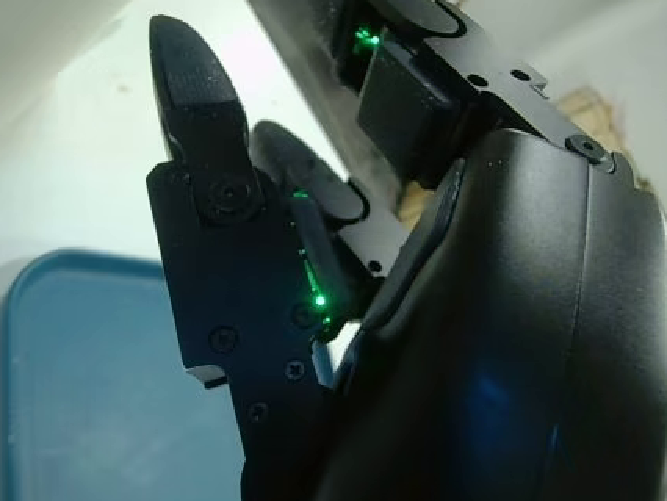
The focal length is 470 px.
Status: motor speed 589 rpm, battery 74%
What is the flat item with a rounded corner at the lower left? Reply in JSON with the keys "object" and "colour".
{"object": "tray or mat", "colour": "blue"}

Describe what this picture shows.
A black robotic hand with jointed fingers fills much of the view, with small green lights glowing on it. Behind it are a pale surface and a flat blue item with a rounded corner at the lower left.

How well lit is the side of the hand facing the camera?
Dim and mostly in shadow

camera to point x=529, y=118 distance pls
8.5 cm, roughly.

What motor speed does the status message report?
589 rpm

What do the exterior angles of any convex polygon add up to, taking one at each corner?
They always add up to 360 degrees.

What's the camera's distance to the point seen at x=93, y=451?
Close to 21.3 cm.

